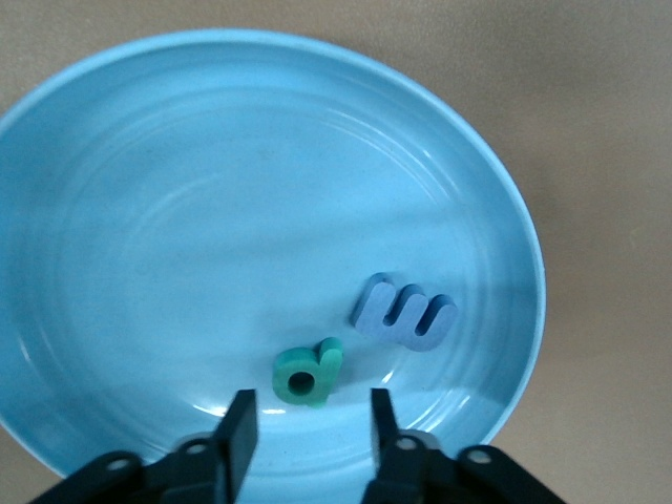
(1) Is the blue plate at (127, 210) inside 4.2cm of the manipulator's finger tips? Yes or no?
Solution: no
